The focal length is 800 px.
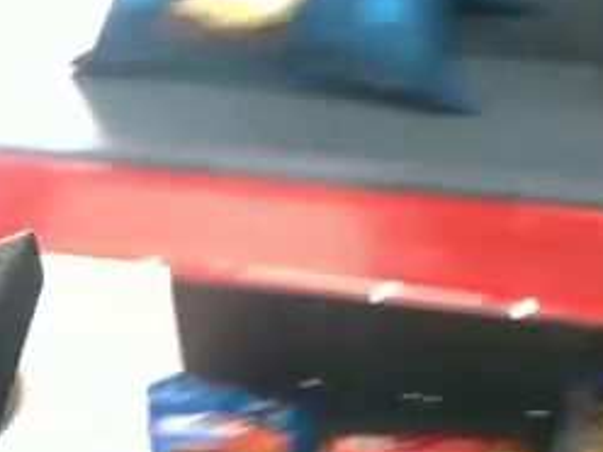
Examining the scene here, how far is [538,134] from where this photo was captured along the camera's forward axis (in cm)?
34.0

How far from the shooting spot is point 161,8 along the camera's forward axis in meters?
0.357

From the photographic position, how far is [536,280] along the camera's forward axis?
295mm

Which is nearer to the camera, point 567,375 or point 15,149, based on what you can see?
point 15,149

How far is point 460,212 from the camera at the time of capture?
0.975ft

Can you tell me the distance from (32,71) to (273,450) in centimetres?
34.0

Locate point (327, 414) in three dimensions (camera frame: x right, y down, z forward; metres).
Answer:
(0.020, 0.149, 0.622)

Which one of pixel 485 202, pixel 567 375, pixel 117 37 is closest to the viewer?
pixel 485 202

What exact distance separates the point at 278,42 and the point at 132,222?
3.97 inches

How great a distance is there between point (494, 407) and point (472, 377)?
0.111 ft

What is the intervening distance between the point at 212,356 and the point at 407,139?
13.95 inches

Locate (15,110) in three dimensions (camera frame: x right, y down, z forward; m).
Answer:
(-0.124, -0.050, 0.351)

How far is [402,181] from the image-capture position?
1.001ft

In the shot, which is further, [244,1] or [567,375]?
[567,375]

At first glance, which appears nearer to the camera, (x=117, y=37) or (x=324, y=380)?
(x=117, y=37)

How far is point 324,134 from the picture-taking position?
338 mm

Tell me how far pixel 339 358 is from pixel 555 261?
339mm

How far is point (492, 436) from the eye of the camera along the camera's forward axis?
0.599 m

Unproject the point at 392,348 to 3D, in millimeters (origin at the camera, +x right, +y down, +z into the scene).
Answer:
(68, 93, 601)

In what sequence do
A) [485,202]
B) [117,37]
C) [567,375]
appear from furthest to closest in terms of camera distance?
[567,375]
[117,37]
[485,202]

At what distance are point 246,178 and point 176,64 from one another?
0.095 m

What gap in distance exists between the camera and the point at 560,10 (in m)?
0.477

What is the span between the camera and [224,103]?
36.4 cm
